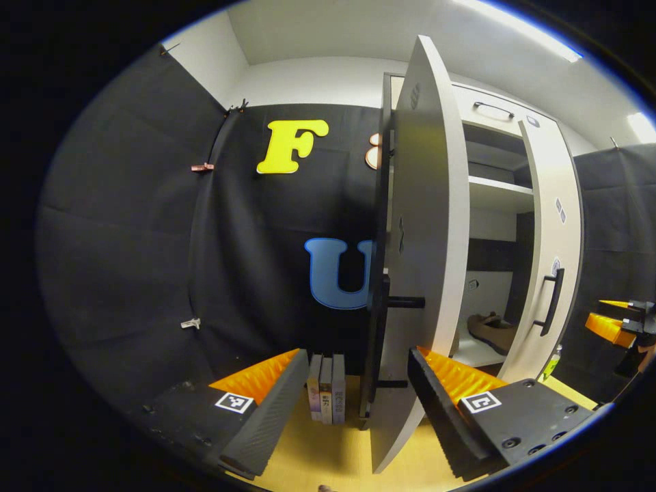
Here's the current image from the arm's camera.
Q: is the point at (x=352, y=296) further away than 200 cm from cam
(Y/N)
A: N
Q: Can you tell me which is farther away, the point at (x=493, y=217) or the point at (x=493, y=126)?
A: the point at (x=493, y=217)
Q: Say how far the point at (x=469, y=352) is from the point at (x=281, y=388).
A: 51.7 cm
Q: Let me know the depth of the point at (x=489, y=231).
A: 57.4 cm
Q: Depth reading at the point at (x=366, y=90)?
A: 85.1 cm
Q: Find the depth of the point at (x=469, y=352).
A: 39.2 cm
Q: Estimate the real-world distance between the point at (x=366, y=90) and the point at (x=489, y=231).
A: 97.9 cm
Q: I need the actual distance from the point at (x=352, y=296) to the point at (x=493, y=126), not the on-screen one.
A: 81.7 cm
